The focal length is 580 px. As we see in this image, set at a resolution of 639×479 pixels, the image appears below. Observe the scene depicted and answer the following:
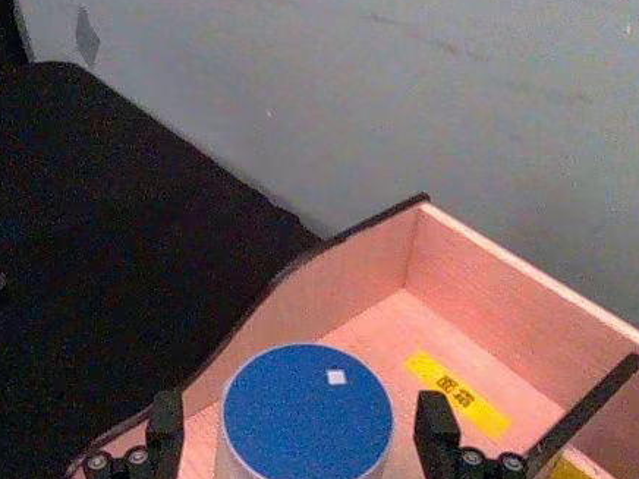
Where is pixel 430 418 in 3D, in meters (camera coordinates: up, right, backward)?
(-0.049, 0.030, -0.162)

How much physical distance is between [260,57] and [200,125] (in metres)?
0.138

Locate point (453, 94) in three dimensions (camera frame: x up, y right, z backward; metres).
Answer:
(0.082, 0.075, -0.330)

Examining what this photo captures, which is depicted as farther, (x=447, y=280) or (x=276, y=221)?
(x=276, y=221)

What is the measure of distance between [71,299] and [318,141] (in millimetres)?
215

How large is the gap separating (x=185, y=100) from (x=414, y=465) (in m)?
0.430

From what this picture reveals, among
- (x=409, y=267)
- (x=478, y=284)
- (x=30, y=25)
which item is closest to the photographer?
(x=478, y=284)

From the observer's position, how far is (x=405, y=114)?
1.189ft

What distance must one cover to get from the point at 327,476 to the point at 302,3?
0.322 meters

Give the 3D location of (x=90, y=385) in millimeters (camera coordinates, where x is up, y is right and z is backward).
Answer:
(-90, -141, -346)

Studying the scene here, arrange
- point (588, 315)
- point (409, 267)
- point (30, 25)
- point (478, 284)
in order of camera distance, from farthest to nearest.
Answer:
point (30, 25), point (409, 267), point (478, 284), point (588, 315)

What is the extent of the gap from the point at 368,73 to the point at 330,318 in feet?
0.574

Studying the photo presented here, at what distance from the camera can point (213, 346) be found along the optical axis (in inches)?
14.94

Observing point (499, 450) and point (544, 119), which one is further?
point (544, 119)

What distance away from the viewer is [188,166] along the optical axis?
0.539 meters

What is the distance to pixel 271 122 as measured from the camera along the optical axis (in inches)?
18.41

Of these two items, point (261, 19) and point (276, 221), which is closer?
point (261, 19)

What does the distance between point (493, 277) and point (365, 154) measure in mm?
171

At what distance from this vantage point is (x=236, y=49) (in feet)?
1.506

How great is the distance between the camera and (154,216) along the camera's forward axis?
478 millimetres

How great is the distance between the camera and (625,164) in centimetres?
27.9

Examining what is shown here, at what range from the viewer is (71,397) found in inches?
13.31

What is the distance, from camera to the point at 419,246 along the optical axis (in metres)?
0.283
